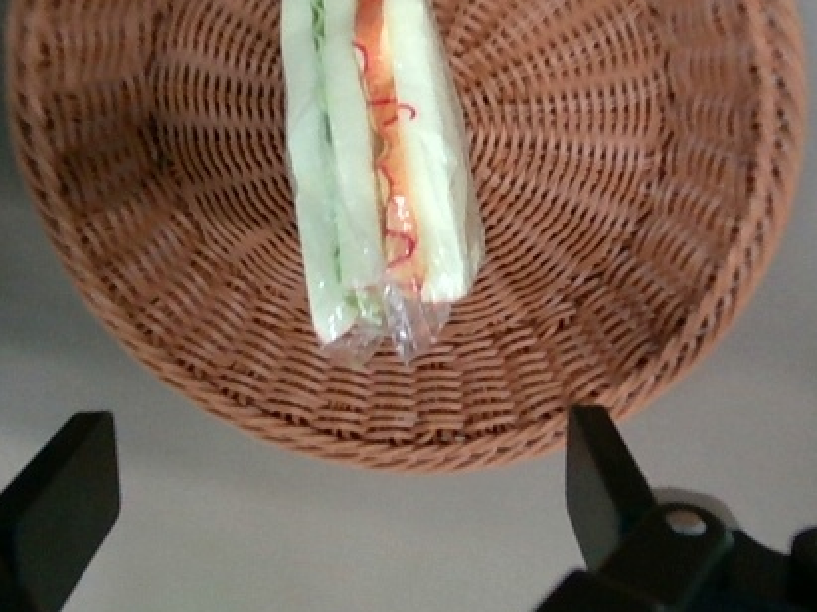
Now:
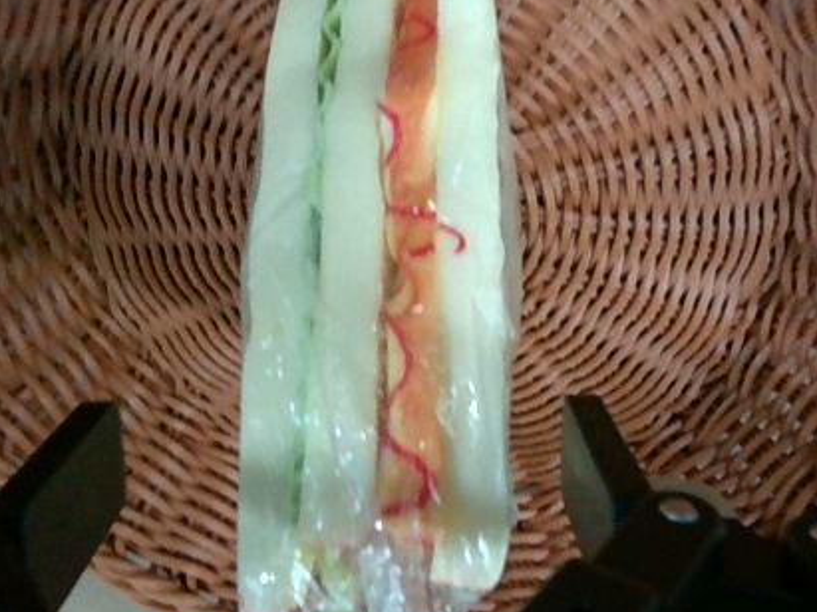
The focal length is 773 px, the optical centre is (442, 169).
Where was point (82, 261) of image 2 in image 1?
[180, 210]
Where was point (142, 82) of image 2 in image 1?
[201, 72]
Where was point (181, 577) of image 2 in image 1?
[288, 417]
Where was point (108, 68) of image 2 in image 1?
[177, 67]
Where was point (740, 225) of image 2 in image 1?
[632, 94]
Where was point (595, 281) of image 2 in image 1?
[537, 152]
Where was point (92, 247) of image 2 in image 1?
[186, 198]
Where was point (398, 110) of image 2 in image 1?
[364, 42]
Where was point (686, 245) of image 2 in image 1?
[596, 114]
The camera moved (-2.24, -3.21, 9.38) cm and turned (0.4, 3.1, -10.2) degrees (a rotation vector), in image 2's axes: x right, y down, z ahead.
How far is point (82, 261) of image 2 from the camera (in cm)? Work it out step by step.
Same point in image 1: (180, 210)
Lens distortion: small
Corrected for the turn = (180, 210) rotated by (-0.4, -3.1, 10.2) degrees = (129, 164)
Shift in y = 164 - 261 = -97 px
Pixels from centre = 164 - 169 = -5 px
Depth = (focal length * move down - pixels from centre * move ahead) / shift = (773 * (-3.21) - (-5) * 9.38) / (-97) = (-2481.33 - (-46.9)) / (-97) = -2434.43 / (-97) = 25.1 cm
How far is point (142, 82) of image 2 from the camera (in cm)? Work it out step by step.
Same point in image 1: (201, 72)
Lens distortion: small
Corrected for the turn = (201, 72) rotated by (-0.4, -3.1, 10.2) degrees = (176, 30)
Shift in y = 30 - 82 = -52 px
Pixels from centre = 30 - 169 = -139 px
Depth = (focal length * move down - pixels from centre * move ahead) / shift = (773 * (-3.21) - (-139) * 9.38) / (-52) = (-2481.33 - (-1303.82)) / (-52) = -1177.51 / (-52) = 22.6 cm
